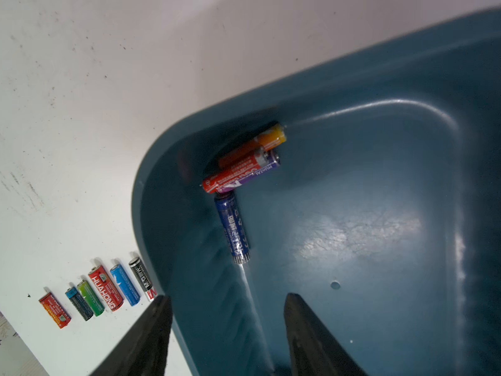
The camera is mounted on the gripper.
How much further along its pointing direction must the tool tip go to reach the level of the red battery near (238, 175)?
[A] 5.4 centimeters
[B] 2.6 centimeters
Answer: [A]
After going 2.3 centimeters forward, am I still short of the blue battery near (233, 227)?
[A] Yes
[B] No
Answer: [A]
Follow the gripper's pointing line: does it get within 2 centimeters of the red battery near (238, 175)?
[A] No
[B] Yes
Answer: [A]
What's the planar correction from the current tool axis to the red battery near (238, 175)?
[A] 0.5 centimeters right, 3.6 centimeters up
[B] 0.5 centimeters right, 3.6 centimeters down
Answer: [A]
